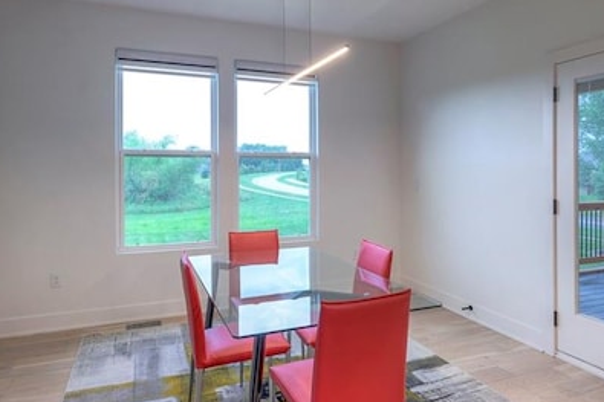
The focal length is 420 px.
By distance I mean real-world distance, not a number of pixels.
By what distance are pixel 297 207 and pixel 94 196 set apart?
6.30 feet

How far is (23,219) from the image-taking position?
3.55 m

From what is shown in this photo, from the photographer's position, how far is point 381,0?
3.48 meters

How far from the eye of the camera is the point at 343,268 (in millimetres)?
2657

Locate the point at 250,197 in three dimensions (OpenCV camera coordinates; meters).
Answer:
(-0.52, -0.04, 4.23)

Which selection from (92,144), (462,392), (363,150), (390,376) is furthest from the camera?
(363,150)

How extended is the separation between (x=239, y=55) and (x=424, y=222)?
255cm

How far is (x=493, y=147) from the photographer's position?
11.4ft

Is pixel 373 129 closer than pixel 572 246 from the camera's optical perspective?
No

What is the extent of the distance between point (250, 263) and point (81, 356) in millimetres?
1447

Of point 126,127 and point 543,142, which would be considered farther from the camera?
point 126,127

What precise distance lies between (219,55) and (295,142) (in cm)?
115

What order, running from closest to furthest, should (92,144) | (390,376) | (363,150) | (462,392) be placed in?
(390,376) → (462,392) → (92,144) → (363,150)

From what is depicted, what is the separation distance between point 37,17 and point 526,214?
4263 millimetres

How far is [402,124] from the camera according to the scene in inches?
185

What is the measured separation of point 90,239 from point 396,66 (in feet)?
11.8

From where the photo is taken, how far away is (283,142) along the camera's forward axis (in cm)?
434

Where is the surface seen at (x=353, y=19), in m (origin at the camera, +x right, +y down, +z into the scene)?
(0.50, -1.76, 3.92)

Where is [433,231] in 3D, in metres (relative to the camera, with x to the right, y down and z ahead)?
(1.36, 0.30, 4.28)

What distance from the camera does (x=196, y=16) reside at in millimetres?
3848

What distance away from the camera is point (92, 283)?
3755 millimetres

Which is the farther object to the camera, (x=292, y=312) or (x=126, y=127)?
(x=126, y=127)

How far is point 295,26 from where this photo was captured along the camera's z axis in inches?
163
